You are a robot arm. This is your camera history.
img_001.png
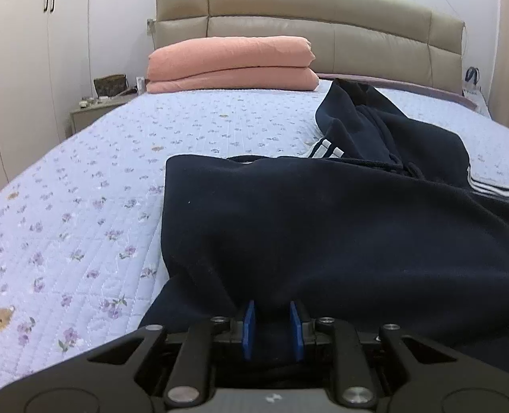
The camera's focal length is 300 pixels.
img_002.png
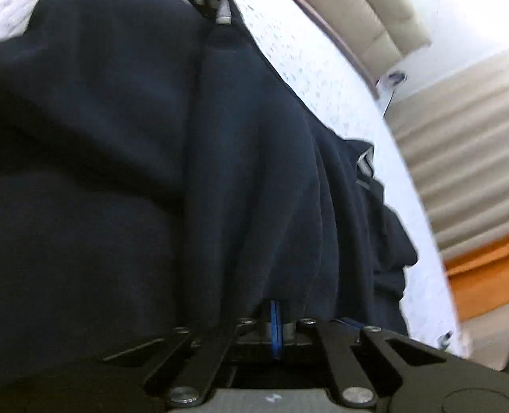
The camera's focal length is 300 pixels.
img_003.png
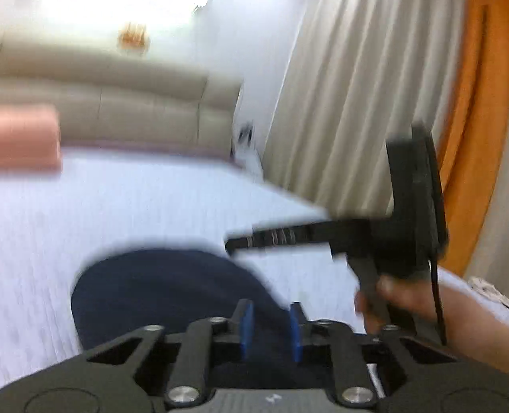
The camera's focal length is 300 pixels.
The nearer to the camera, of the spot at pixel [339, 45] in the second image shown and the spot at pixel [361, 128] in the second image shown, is the spot at pixel [361, 128] in the second image shown.
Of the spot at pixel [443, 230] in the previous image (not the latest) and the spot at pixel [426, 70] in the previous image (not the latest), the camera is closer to the spot at pixel [443, 230] in the previous image (not the latest).
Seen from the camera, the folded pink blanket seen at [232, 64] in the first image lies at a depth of 965mm.
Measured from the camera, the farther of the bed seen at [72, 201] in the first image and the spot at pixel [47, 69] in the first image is the spot at pixel [47, 69] in the first image.
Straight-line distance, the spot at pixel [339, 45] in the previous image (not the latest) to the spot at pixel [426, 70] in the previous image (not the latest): 1002mm.
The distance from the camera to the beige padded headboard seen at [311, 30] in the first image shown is 1396mm.
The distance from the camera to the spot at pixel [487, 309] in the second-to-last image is 1188mm.
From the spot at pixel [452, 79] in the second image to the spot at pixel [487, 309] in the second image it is 1753mm.
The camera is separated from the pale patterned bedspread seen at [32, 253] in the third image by 366mm.
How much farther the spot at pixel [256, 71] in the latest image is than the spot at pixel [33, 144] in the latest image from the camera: 1410mm.
